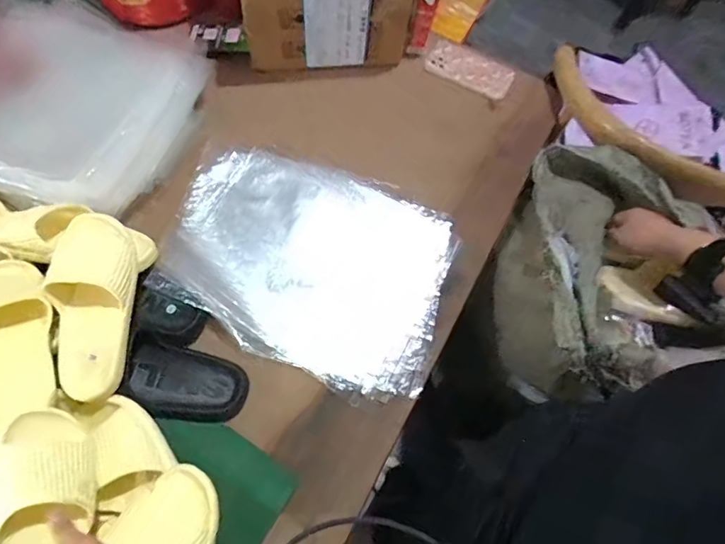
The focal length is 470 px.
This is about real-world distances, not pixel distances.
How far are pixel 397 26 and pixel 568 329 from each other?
0.57 m

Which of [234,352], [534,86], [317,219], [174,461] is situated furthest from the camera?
[534,86]

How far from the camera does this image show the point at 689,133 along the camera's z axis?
927 millimetres

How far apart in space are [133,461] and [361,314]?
0.36 metres

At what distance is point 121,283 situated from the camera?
0.59 m

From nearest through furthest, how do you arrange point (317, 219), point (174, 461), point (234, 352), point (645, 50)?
point (174, 461) → point (234, 352) → point (317, 219) → point (645, 50)

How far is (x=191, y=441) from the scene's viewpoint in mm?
678

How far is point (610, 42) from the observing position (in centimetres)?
176.4

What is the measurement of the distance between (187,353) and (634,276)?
0.73m

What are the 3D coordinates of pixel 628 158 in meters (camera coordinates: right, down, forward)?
(0.394, -0.169, 0.725)

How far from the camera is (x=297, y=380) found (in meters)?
0.68

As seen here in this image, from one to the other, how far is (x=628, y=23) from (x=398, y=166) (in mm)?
1370

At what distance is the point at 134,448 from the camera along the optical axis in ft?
1.84

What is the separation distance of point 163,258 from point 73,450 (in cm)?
27.9

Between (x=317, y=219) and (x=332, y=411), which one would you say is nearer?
(x=332, y=411)

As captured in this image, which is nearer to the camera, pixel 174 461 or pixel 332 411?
pixel 174 461

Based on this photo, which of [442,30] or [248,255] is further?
[442,30]

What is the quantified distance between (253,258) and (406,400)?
12.33 inches

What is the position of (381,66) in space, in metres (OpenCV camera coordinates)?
(0.034, -0.378, 0.873)

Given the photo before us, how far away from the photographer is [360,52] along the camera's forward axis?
83.0 centimetres

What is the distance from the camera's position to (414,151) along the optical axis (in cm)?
86.6

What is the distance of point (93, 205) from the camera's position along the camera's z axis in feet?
2.29

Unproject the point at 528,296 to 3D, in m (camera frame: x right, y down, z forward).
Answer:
(0.235, 0.035, 0.686)
